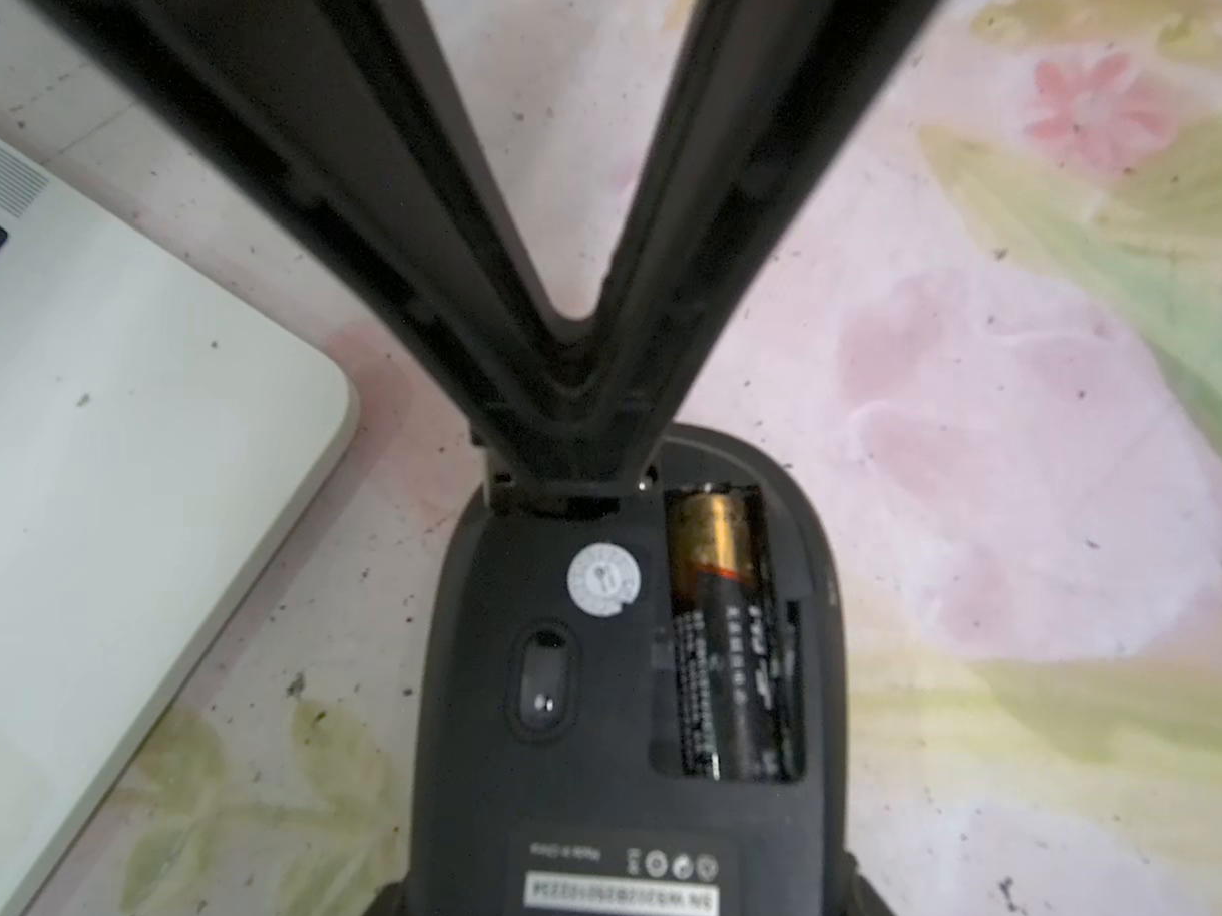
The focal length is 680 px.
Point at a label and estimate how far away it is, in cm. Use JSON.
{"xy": [623, 908], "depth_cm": 8.0}
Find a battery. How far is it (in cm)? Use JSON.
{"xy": [716, 548], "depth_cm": 9.7}
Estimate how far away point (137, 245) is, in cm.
14.2
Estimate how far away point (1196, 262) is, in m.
0.130
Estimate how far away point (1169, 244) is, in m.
0.132
